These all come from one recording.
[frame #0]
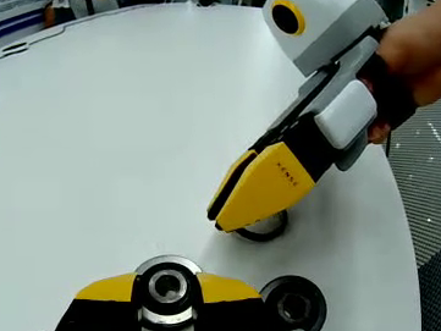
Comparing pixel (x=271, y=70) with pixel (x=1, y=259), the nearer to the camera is pixel (x=1, y=259).
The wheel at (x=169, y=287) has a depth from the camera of 12.4 cm.
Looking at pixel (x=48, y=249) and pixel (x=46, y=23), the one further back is pixel (x=46, y=23).
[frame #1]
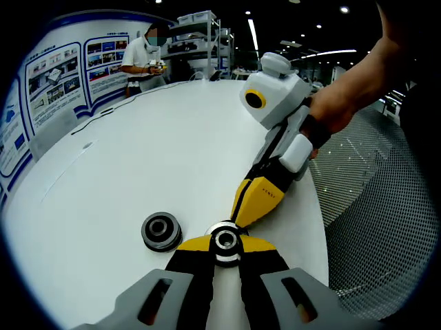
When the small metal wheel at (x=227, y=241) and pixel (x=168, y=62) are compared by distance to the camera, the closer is the small metal wheel at (x=227, y=241).
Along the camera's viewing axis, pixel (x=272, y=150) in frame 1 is 16.8 cm out.
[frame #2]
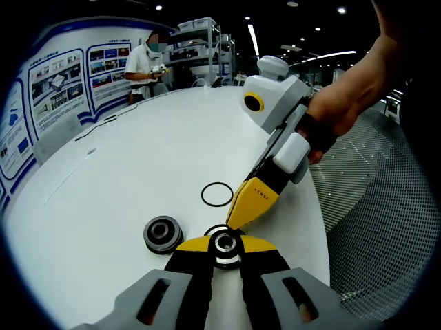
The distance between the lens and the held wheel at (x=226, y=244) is 12.4 cm.
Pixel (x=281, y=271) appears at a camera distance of 5.4 cm.
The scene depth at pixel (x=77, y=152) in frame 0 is 22.8 cm.
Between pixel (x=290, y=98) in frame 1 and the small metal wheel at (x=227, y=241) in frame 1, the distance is 15.6 cm.
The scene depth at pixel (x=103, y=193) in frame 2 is 19.6 cm.
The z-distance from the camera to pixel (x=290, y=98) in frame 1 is 12.7 cm.
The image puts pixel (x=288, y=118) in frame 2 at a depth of 14.0 cm.
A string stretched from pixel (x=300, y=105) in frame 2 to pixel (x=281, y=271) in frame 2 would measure 14.0 cm.
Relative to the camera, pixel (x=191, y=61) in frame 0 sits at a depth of 45.0 cm.
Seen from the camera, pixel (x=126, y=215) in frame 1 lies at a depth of 15.6 cm.
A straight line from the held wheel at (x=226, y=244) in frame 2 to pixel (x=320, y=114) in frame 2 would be 16.7 cm long.
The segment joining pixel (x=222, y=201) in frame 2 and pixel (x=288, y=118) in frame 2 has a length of 13.1 cm.
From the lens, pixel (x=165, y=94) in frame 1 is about 79.9 cm away.
